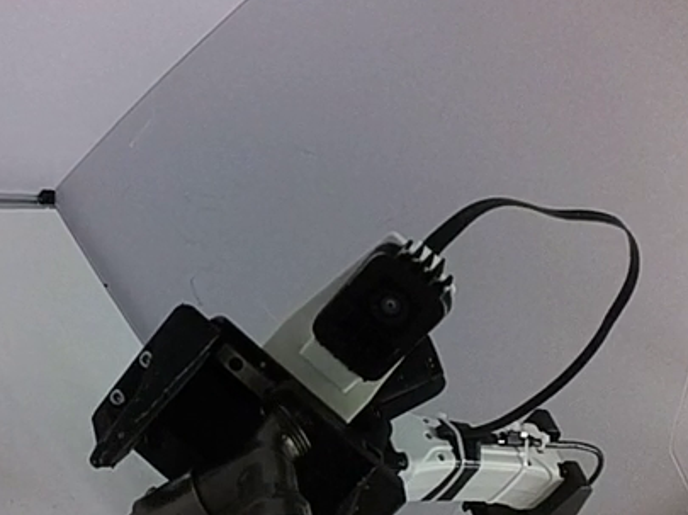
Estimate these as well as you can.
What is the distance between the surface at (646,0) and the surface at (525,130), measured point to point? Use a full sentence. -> The surface at (646,0) and the surface at (525,130) sit about 27.3 cm from each other.
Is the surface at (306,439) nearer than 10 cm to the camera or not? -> no
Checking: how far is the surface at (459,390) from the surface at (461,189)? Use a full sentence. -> A straight line from the surface at (459,390) to the surface at (461,189) would be 27.3 cm long.
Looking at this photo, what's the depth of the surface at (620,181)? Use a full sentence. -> The surface at (620,181) sits 71.5 cm from the camera.
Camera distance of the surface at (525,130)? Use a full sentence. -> Relative to the camera, the surface at (525,130) sits at a depth of 74.2 cm.
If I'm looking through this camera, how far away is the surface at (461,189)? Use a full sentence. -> The camera is separated from the surface at (461,189) by 76.5 cm.
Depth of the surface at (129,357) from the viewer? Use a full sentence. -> The camera is separated from the surface at (129,357) by 79.8 cm.
